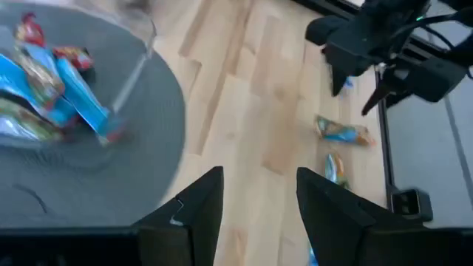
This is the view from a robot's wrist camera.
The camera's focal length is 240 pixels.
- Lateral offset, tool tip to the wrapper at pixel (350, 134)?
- 18.2 centimetres to the right or so.
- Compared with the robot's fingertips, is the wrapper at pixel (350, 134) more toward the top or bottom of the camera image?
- The wrapper at pixel (350, 134) is nearer the top of the camera image than the robot's fingertips.
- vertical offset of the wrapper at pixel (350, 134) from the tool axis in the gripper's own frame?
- Move 8.3 centimetres down.
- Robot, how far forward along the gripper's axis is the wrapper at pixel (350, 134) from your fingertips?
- Around 29.1 centimetres to go.
